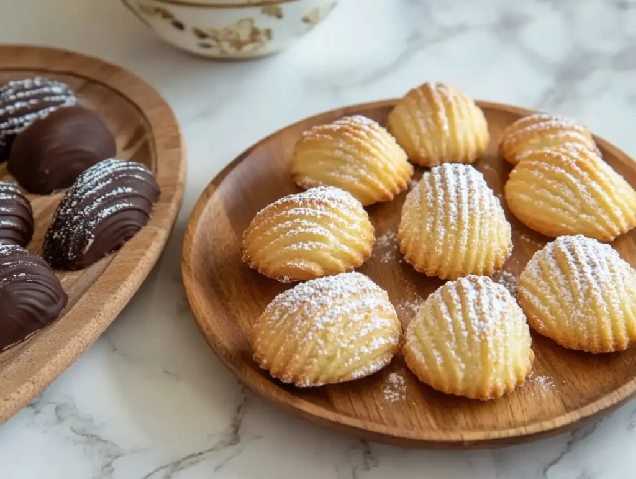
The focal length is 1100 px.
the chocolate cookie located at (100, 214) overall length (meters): 0.068
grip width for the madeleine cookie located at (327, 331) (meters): 0.045
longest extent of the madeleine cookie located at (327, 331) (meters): 0.063
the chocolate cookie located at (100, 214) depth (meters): 0.540
